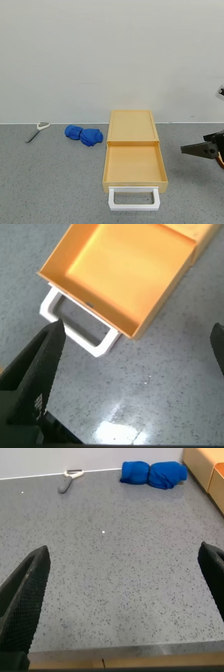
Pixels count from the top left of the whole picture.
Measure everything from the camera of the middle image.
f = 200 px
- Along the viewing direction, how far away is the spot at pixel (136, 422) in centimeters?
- Depth: 32.8 centimetres.
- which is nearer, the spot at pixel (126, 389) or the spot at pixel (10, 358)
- That's the spot at pixel (126, 389).
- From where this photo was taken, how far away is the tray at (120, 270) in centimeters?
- Looks like 37.3 centimetres.
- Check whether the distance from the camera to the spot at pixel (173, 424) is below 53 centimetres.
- Yep.
